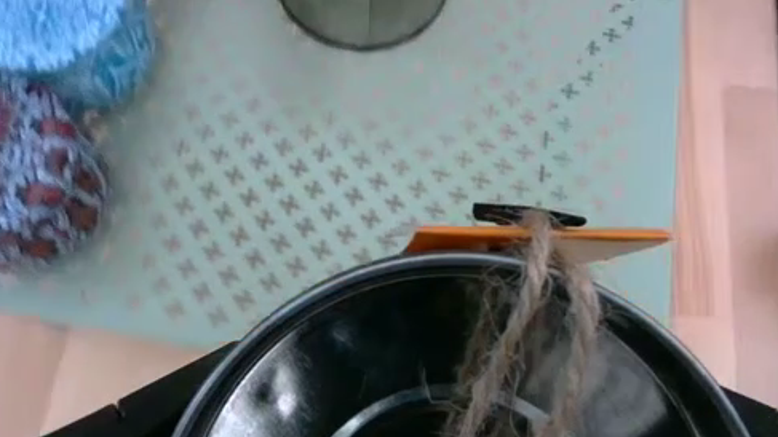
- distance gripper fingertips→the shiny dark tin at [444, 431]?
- 3.7 cm.
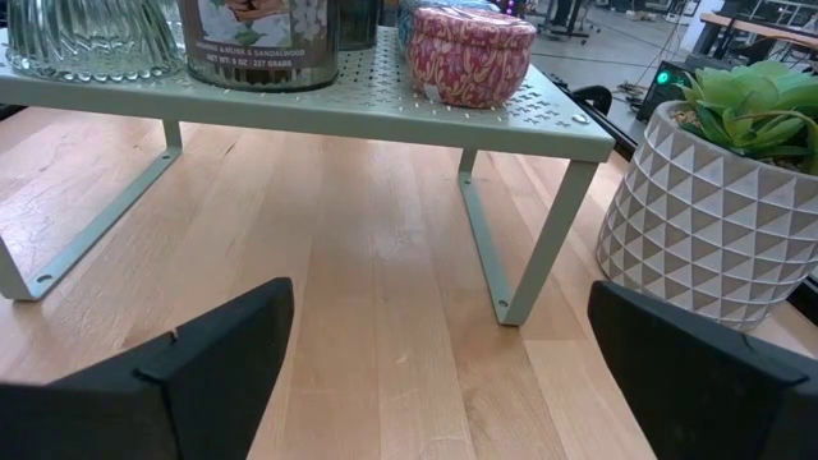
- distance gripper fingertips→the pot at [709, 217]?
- 22.5 cm.
